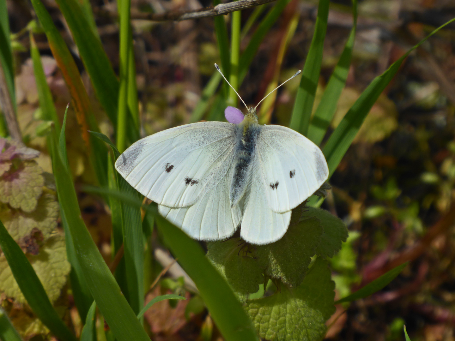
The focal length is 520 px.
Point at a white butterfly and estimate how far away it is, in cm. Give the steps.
Location: (226, 175)
Endpoints: (117, 169), (326, 178)
Size in pixels = √((326 - 117)² + (178 - 169)²) = 209 px
Physical size ≈ 4.4 cm
Depth = focal length × physical size / size in pixels = 520 × 4.4 / 209 = 10.9 cm
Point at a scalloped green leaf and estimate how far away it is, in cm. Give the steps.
Location: (291, 252)
Endpoints: (269, 275), (319, 220)
Size in pixels = √((319 - 269)² + (275 - 220)²) = 74 px
Physical size ≈ 1.4 cm
Depth = focal length × physical size / size in pixels = 520 × 1.4 / 74 = 9.8 cm
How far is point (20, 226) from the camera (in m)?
0.112
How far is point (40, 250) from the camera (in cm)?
11.5
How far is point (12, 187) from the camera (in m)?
0.111
